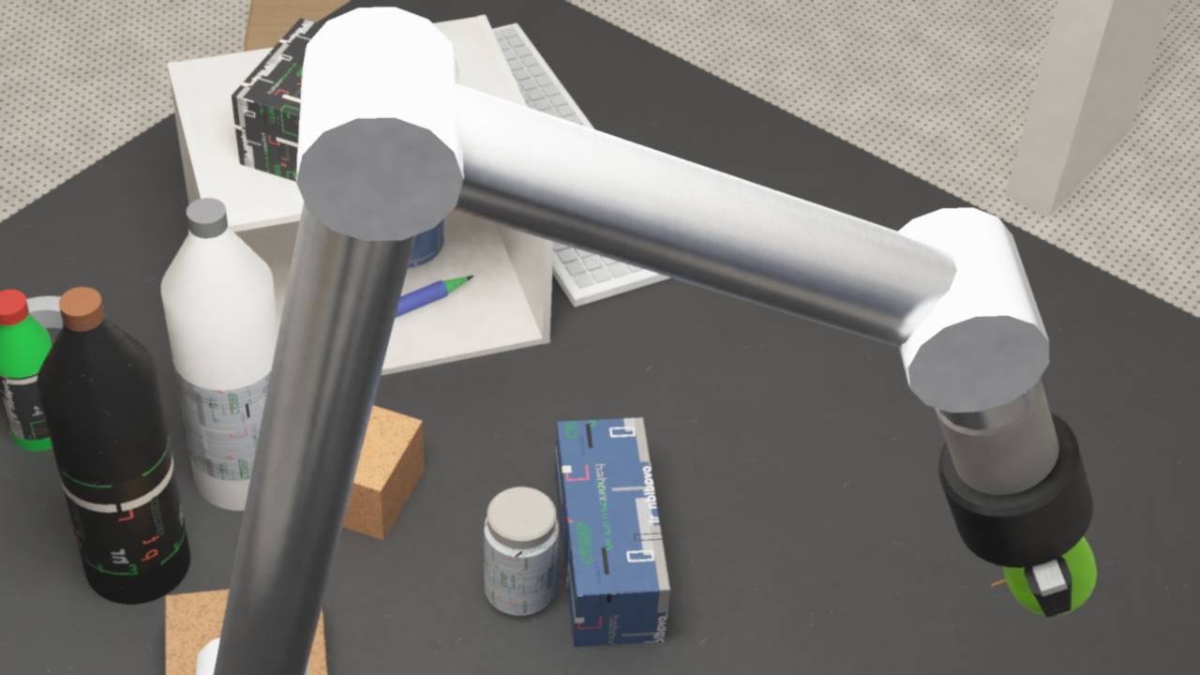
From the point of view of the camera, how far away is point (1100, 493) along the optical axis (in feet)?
5.418

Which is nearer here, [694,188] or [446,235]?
[694,188]

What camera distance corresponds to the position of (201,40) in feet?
11.152

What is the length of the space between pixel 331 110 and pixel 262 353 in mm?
669

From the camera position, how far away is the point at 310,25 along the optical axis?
1600mm

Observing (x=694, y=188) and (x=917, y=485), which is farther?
(x=917, y=485)

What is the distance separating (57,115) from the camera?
322.9cm

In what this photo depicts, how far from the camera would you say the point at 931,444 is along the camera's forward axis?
5.523ft

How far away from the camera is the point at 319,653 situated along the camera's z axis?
143.1cm

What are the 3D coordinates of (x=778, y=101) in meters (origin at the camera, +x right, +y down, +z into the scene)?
(0.327, -0.432, 3.349)

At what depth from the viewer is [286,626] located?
111.8 cm

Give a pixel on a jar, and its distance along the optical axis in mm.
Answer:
(520, 551), 1465 mm

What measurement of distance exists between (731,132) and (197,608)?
32.74 inches

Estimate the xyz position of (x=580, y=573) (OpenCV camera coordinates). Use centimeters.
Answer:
(-1.5, 19.0, 147.3)

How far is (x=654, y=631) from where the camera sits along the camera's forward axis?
59.22 inches

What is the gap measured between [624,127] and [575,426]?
50.8 cm

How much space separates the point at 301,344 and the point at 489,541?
0.551 m

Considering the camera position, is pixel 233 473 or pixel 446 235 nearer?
pixel 233 473
